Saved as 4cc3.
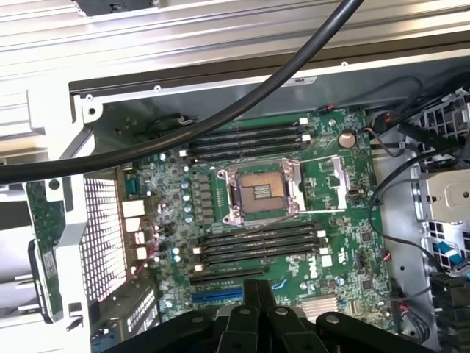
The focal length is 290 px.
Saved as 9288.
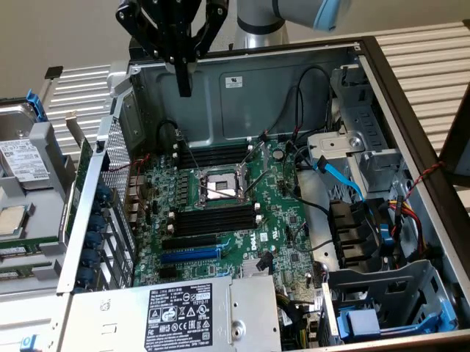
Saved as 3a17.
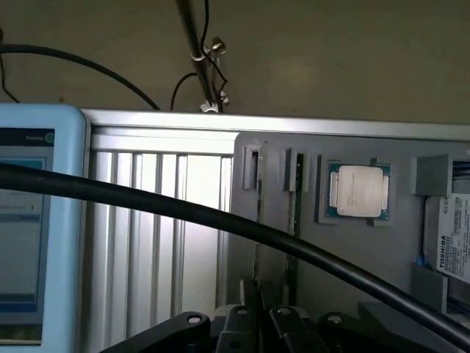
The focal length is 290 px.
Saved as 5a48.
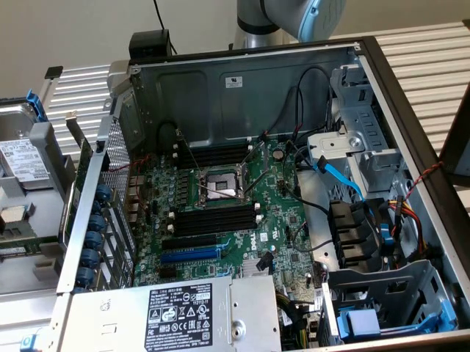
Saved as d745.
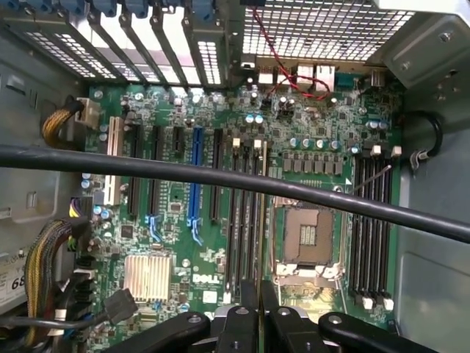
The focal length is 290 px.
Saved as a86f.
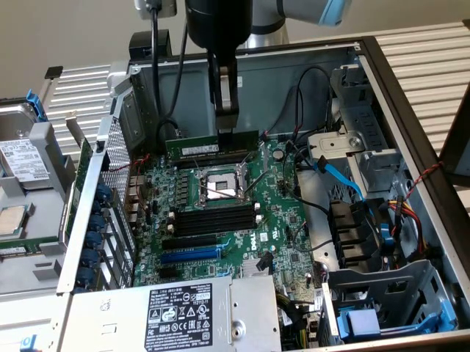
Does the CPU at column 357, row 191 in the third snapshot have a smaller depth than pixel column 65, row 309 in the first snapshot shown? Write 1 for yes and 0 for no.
0
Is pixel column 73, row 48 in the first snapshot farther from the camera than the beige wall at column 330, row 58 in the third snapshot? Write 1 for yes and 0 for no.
0
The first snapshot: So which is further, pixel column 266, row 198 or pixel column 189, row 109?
pixel column 266, row 198
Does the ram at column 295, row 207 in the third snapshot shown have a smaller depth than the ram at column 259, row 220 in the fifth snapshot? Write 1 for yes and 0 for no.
1
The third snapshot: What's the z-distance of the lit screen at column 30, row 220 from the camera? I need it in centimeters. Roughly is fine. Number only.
22
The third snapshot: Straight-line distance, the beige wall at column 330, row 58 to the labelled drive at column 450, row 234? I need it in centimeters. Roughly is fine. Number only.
110
